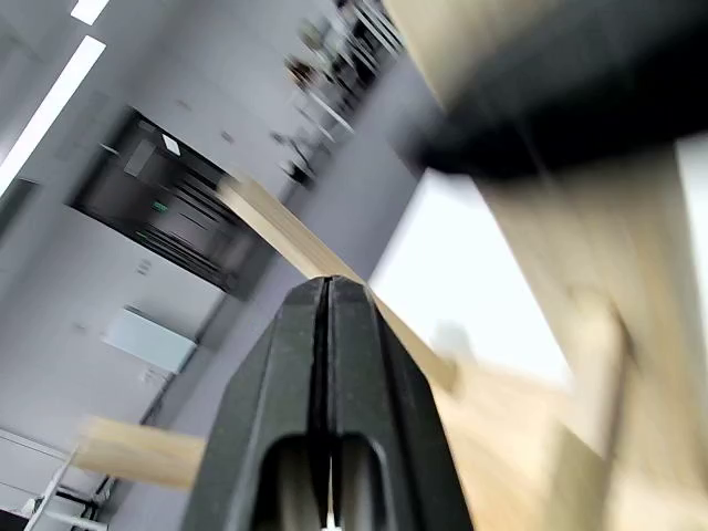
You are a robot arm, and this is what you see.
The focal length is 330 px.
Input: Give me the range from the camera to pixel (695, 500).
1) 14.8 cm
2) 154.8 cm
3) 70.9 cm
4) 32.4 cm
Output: 1)
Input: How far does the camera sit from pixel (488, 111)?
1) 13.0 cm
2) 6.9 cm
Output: 2)
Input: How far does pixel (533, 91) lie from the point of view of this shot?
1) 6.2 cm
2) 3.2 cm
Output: 1)
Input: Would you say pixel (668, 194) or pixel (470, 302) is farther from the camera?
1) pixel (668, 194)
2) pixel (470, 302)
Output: 2)
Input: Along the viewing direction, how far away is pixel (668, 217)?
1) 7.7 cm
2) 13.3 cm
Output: 1)
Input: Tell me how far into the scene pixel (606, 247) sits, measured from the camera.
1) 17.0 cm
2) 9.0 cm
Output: 2)
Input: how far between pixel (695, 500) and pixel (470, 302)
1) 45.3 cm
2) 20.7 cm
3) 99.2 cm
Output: 2)
